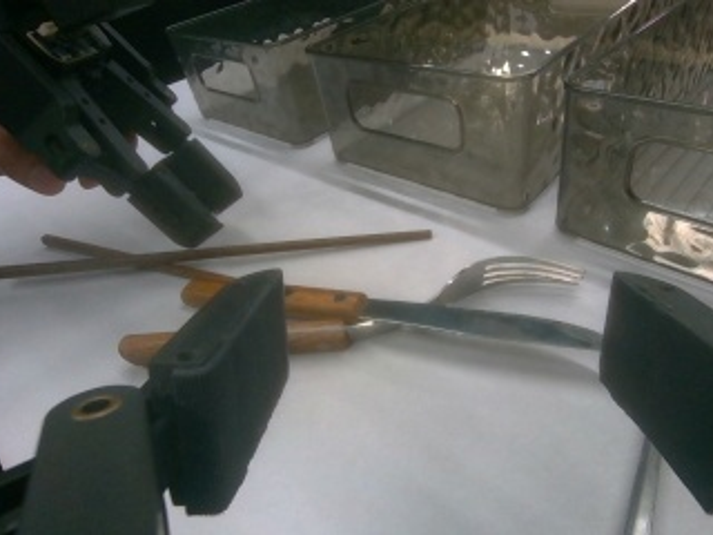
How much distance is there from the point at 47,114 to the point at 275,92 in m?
0.18

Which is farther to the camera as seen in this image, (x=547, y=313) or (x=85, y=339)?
(x=85, y=339)

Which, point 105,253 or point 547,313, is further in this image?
point 105,253

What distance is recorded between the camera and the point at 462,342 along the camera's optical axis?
0.20 m

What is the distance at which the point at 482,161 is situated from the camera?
253mm

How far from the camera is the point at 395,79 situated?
0.26 metres

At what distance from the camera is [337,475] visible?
6.65 inches

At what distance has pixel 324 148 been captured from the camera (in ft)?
1.21

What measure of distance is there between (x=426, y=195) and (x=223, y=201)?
0.12 meters

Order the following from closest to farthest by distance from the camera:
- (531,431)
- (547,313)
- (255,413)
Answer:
(255,413)
(531,431)
(547,313)

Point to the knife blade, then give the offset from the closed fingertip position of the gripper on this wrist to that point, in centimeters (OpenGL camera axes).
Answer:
(464, 322), offset (2.4, -1.5, -7.9)

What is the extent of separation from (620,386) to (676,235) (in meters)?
0.14

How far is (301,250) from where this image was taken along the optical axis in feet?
0.90

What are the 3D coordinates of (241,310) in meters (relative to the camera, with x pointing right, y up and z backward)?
(-0.018, -0.007, -0.079)

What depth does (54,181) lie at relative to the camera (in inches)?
9.66

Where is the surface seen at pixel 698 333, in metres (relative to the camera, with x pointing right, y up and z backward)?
(0.053, -0.010, -0.070)

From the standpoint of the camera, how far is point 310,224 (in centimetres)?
29.4

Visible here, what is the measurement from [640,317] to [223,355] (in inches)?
2.77
